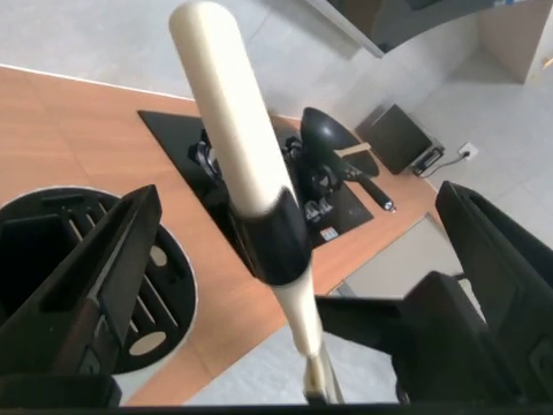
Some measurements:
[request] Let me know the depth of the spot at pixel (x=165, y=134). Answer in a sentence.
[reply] The range from the camera to the spot at pixel (x=165, y=134) is 71.5 centimeters.
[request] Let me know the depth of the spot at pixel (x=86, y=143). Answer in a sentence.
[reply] The range from the camera to the spot at pixel (x=86, y=143) is 57.9 centimeters.
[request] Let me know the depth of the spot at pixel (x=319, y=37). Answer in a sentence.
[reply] The range from the camera to the spot at pixel (x=319, y=37) is 98.8 centimeters.
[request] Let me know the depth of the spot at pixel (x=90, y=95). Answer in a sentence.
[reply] The range from the camera to the spot at pixel (x=90, y=95) is 66.1 centimeters.
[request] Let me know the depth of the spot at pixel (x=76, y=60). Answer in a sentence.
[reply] The range from the camera to the spot at pixel (x=76, y=60) is 64.2 centimeters.
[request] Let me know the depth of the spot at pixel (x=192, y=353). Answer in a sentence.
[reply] The range from the camera to the spot at pixel (x=192, y=353) is 48.2 centimeters.
